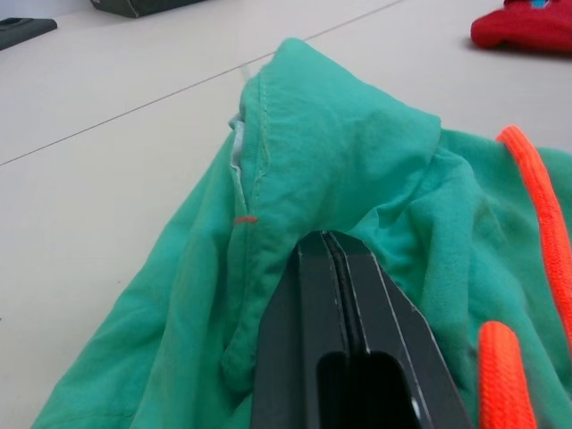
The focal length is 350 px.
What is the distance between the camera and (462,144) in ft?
0.41

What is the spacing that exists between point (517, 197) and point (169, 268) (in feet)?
0.36

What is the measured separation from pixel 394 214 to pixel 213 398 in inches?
2.61

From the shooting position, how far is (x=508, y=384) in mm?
62

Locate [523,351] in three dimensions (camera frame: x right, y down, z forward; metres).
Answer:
(0.049, 0.028, 0.071)

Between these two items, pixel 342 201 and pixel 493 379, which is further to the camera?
pixel 342 201

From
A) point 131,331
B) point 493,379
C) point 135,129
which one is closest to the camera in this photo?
point 493,379

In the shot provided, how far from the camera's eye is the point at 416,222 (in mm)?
97

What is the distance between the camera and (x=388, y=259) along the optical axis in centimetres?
9.3

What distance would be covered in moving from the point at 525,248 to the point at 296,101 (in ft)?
0.25

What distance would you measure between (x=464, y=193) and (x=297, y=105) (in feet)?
0.18

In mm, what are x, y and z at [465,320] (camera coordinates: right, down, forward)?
(38, 22, 73)

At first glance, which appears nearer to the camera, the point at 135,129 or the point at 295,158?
the point at 295,158

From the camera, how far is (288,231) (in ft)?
0.26

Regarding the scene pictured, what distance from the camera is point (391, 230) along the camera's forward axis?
99mm

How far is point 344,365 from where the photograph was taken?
58 millimetres

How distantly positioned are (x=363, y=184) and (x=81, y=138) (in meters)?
0.22

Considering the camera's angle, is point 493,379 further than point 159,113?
No

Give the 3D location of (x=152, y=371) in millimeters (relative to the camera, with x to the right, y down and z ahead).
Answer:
(-30, 35, 77)

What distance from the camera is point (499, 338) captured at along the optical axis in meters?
0.07

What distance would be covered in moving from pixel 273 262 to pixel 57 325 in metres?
0.09

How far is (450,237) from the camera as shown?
0.287 feet

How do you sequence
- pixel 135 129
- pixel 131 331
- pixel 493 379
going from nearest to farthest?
pixel 493 379
pixel 131 331
pixel 135 129
